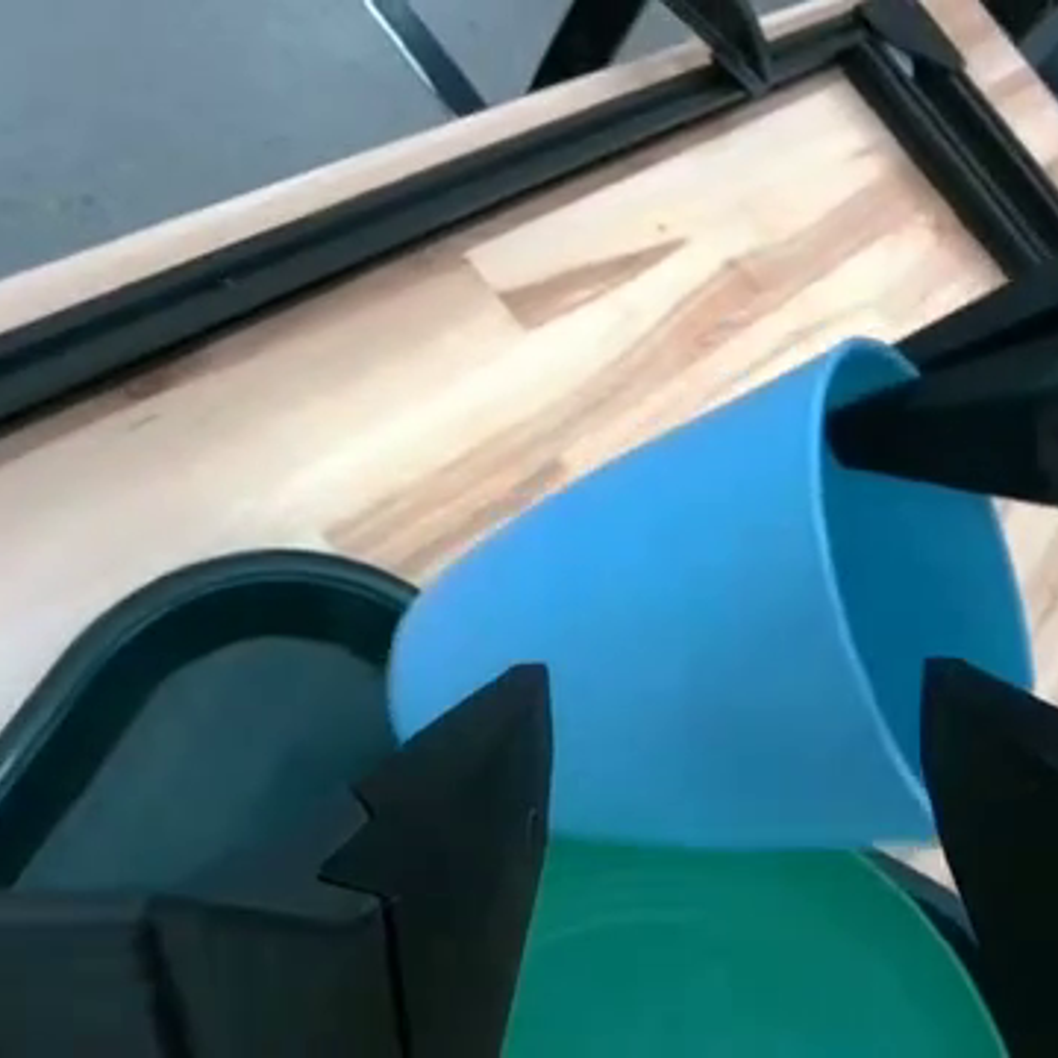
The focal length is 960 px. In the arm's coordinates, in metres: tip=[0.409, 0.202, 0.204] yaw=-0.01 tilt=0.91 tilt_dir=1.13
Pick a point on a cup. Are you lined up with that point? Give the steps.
Cup: pixel (733, 589)
Where the gripper would land if lowered straight down: (610, 762)
Gap right in the picture ~ 0.004 m
Gap up in the picture ~ 0.018 m
Picture right, in the arm's axes = (cos(yaw), sin(yaw)) = (cos(-0.01), sin(-0.01)) = (1.000, -0.010)
Picture up, in the arm's axes = (-sin(yaw), cos(yaw)) = (0.010, 1.000)
Move = gap right * picture right + gap up * picture up = 0.004 * (1.000, -0.010) + 0.018 * (0.010, 1.000) = (0.004, 0.018) m
New position = tip + move = (0.409, 0.202) + (0.004, 0.018) = (0.413, 0.220) m
Length of the move = sqrt(0.004**2 + 0.018**2) = 0.018 m
Lined up (within 0.02 m)? 0.018 < 0.02, so yes
